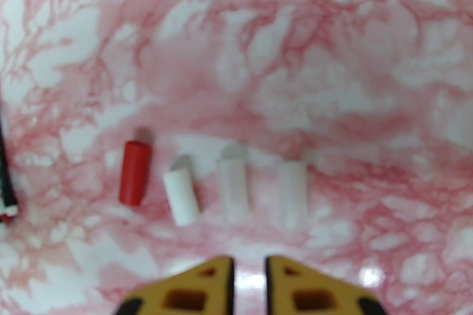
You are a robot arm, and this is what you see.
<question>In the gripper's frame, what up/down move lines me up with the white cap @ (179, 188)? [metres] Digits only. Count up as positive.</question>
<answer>-0.024</answer>
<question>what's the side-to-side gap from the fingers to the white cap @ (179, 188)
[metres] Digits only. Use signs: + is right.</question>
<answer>-0.042</answer>
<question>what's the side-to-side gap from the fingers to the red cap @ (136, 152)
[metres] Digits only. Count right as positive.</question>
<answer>-0.069</answer>
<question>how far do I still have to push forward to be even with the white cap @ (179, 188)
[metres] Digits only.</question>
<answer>0.070</answer>
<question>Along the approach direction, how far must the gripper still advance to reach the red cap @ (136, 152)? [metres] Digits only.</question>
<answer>0.084</answer>
